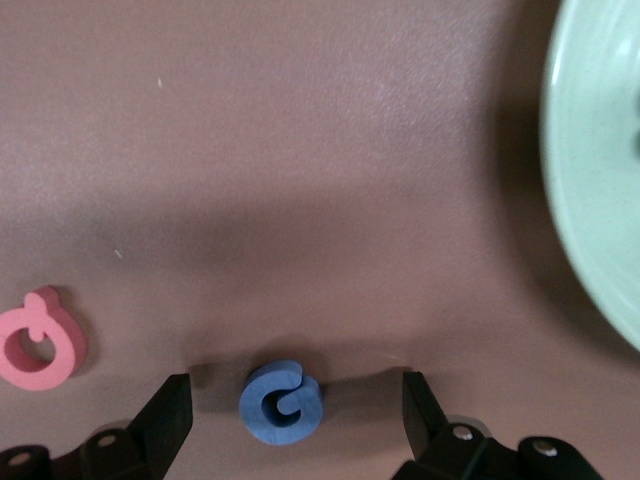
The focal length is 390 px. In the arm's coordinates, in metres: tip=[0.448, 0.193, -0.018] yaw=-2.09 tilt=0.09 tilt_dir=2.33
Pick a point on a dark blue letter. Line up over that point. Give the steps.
Dark blue letter: pixel (280, 402)
Going straight down, the gripper lands at: (296, 382)
Offset right in the picture ≈ -0.004 m
Offset up in the picture ≈ 0.003 m
Picture right, in the arm's axes = (cos(yaw), sin(yaw)) = (cos(-2.09), sin(-2.09)) = (-0.496, -0.868)
Picture up, in the arm's axes = (-sin(yaw), cos(yaw)) = (0.868, -0.496)
Move = offset right · picture right + offset up · picture up = -0.004 · (-0.496, -0.868) + 0.003 · (0.868, -0.496) = (0.005, 0.002) m
Goal = tip + move = (0.448, 0.193) + (0.005, 0.002) = (0.453, 0.195) m
Distance to move = √(0.005² + 0.002²) = 0.005 m
Lined up before the move (within 0.02 m)? 0.005 < 0.02, so yes
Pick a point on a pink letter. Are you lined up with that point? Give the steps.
Pink letter: pixel (39, 339)
Going straight down, the gripper lands at: (296, 382)
Offset right in the picture ≈ -0.091 m
Offset up in the picture ≈ 0.030 m
Picture right, in the arm's axes = (cos(yaw), sin(yaw)) = (cos(-2.09), sin(-2.09)) = (-0.496, -0.868)
Picture up, in the arm's axes = (-sin(yaw), cos(yaw)) = (0.868, -0.496)
Move = offset right · picture right + offset up · picture up = -0.091 · (-0.496, -0.868) + 0.030 · (0.868, -0.496) = (0.071, 0.064) m
Goal = tip + move = (0.448, 0.193) + (0.071, 0.064) = (0.519, 0.257) m
Distance to move = √(0.071² + 0.064²) = 0.096 m
Lined up (within 0.02 m)? 0.096 ≥ 0.02, so no
